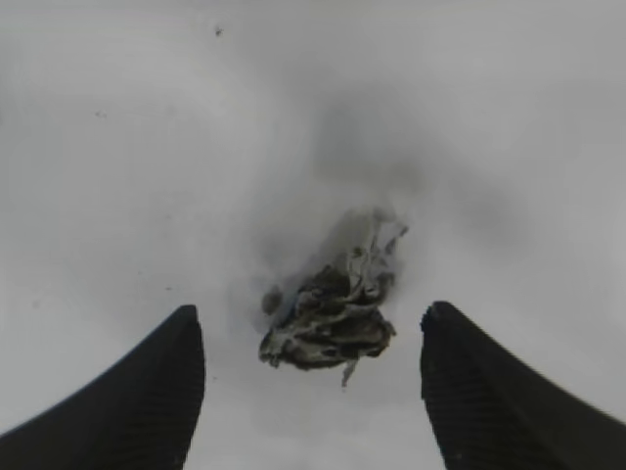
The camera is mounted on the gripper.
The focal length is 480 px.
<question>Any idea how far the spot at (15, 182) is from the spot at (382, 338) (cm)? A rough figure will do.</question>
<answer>11 cm.</answer>
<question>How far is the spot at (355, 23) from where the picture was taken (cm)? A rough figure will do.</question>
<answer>12 cm.</answer>
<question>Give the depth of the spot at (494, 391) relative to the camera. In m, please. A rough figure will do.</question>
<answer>0.08 m.</answer>
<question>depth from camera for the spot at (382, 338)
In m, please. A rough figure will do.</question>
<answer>0.13 m.</answer>
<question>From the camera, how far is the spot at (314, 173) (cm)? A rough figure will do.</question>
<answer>13 cm.</answer>
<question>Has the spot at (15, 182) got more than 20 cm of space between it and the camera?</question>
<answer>No.</answer>
